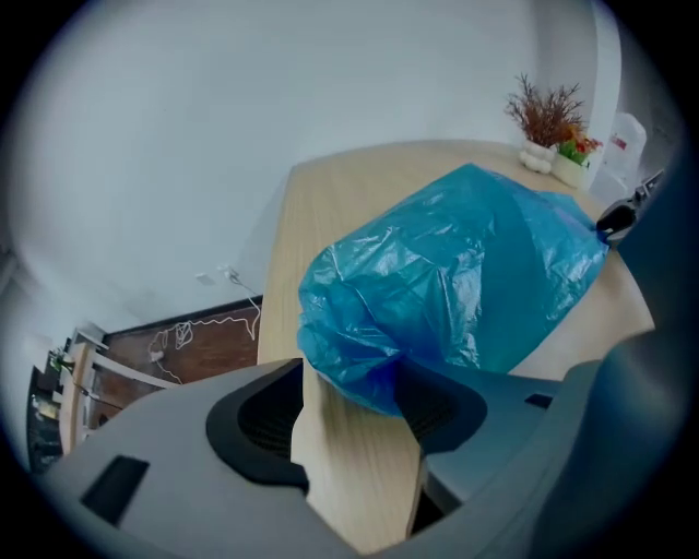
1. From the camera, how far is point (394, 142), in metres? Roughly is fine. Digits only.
0.49
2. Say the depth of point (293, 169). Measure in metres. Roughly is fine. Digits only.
0.50
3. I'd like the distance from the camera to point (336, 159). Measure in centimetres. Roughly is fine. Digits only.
46
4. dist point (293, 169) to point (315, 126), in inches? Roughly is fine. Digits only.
6
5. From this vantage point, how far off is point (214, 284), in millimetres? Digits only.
811
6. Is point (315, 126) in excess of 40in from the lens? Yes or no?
No
